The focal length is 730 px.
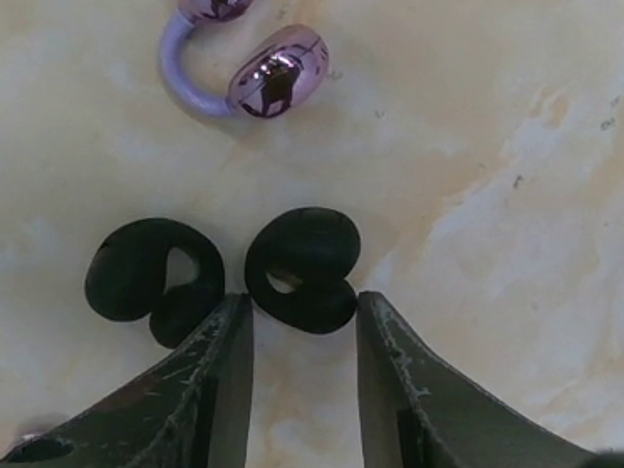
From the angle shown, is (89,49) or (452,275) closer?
(89,49)

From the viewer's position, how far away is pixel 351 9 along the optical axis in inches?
5.05

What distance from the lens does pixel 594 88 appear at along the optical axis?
5.75 inches

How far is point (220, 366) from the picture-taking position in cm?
10.4

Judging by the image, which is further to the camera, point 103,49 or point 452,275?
point 452,275

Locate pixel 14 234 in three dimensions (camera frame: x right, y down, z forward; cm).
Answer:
(-5.5, 0.0, 13.4)

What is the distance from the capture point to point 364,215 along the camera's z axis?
0.487 ft

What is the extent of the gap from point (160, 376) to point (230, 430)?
0.017 metres

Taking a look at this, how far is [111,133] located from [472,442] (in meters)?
0.084

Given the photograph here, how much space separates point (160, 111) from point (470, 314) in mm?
83

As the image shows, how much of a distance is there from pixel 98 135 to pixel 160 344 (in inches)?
1.85

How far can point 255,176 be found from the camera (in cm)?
13.9

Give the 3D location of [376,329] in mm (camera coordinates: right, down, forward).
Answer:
(11, 16, 121)

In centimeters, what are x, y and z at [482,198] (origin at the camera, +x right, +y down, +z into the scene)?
(3.6, -0.7, 15.2)

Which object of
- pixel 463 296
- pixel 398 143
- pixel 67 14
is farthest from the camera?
pixel 463 296

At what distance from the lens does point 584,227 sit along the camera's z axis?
0.530ft

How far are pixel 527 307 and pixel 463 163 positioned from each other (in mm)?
42

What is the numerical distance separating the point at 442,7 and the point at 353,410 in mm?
93

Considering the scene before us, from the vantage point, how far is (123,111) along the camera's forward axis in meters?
0.128

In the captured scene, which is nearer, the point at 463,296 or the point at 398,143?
the point at 398,143

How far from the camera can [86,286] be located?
13.7cm

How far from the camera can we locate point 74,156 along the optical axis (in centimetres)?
13.0

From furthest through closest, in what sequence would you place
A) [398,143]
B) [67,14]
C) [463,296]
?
[463,296] → [398,143] → [67,14]
